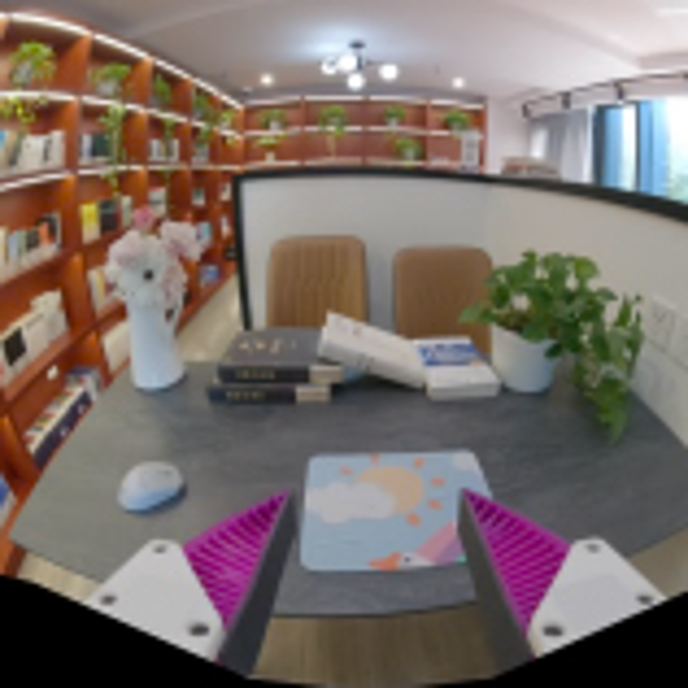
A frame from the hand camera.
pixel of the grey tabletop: [603, 481]
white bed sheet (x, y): No white bed sheet in view.
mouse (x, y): [154, 485]
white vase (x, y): [154, 311]
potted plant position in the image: [559, 315]
